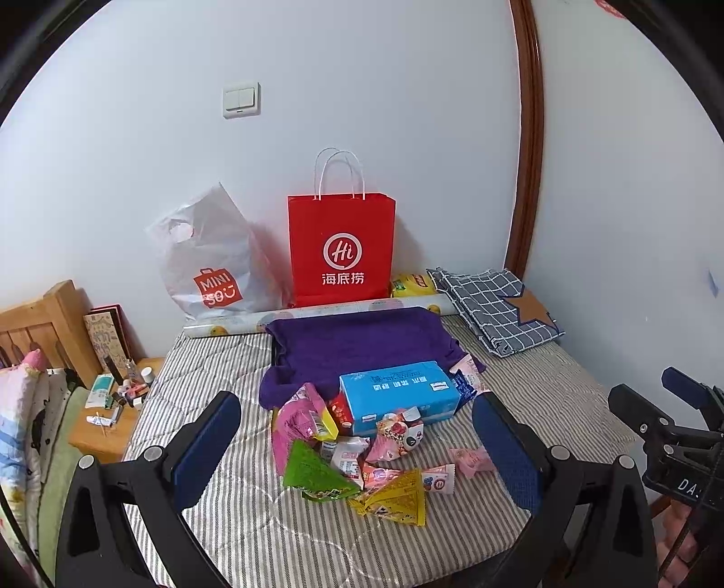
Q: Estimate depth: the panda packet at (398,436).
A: Approximately 282 millimeters
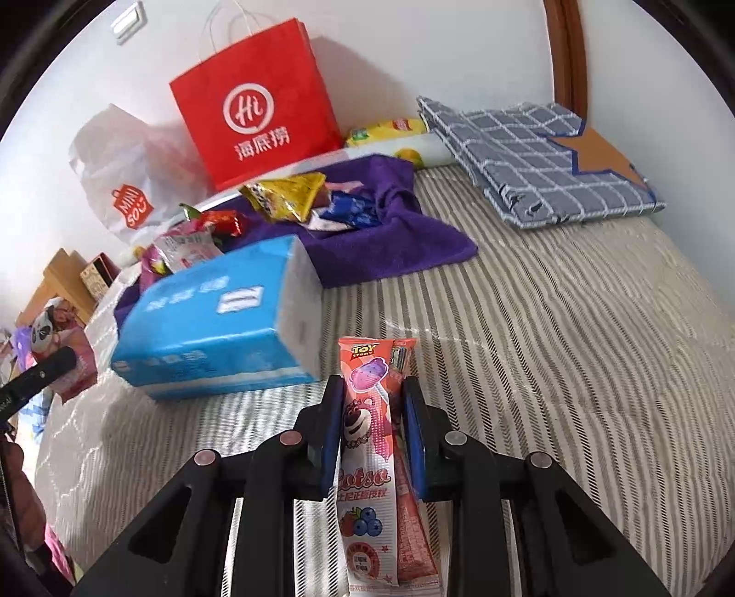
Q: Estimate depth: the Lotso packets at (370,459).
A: Approximately 88 millimeters
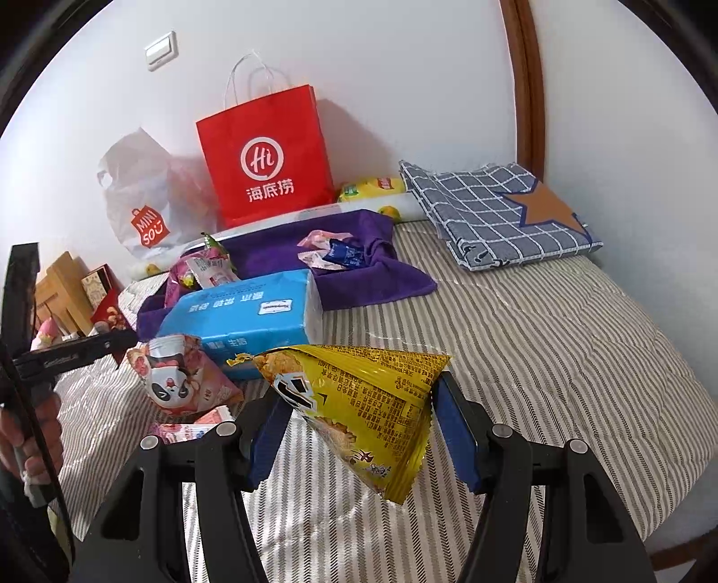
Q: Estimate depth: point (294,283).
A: Approximately 234 millimeters
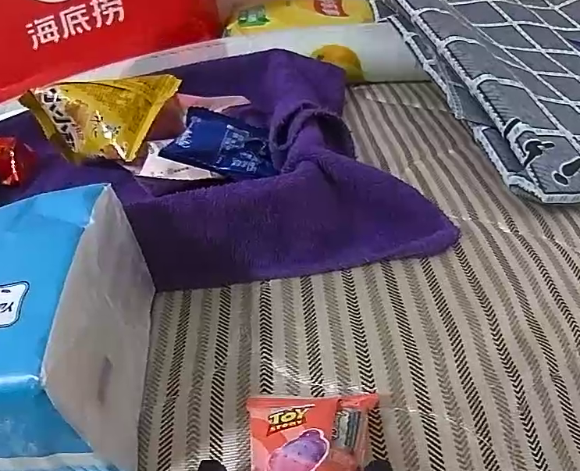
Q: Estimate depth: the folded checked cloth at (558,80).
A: Approximately 277 millimeters
